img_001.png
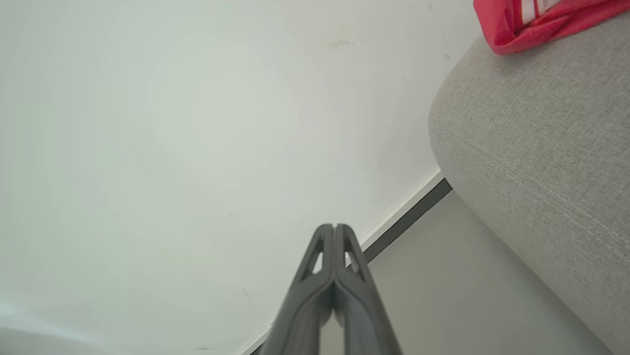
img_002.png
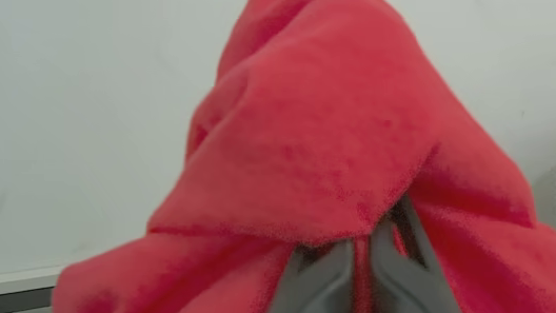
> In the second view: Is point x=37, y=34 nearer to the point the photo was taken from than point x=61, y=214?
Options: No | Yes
Yes
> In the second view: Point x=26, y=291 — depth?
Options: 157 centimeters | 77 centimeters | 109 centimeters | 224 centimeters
77 centimeters
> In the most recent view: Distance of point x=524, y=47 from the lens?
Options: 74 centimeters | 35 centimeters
74 centimeters
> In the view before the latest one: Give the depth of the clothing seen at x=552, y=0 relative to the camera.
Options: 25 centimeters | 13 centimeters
25 centimeters
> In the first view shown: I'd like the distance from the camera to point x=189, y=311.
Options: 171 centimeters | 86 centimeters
86 centimeters
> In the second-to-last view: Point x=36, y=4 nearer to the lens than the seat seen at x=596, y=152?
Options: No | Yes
No
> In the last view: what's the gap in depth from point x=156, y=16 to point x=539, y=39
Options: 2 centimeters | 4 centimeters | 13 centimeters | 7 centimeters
13 centimeters
